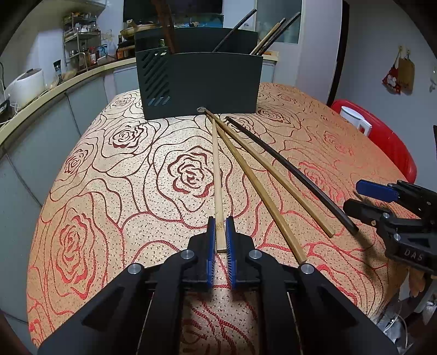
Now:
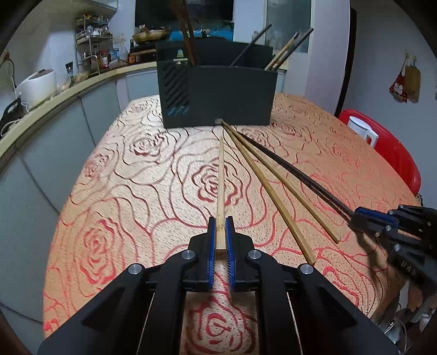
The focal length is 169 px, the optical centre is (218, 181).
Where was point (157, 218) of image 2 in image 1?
[129, 212]
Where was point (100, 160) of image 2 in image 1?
[80, 156]
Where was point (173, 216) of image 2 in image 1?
[145, 210]
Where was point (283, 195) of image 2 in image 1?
[268, 184]
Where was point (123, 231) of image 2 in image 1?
[95, 227]
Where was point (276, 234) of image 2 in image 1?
[260, 228]
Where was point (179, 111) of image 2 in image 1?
[159, 101]
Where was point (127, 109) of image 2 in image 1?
[111, 103]
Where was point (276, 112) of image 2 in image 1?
[263, 100]
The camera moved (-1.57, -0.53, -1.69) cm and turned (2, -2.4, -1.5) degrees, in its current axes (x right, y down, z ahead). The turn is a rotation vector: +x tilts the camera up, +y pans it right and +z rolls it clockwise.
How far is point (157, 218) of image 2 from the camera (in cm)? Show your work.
In image 1: (129, 212)
Lens distortion: too large to triangulate
Estimated depth ≈ 15.4 cm
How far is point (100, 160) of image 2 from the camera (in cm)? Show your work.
In image 1: (80, 156)
Lens distortion: too large to triangulate
Estimated depth ≈ 22.1 cm
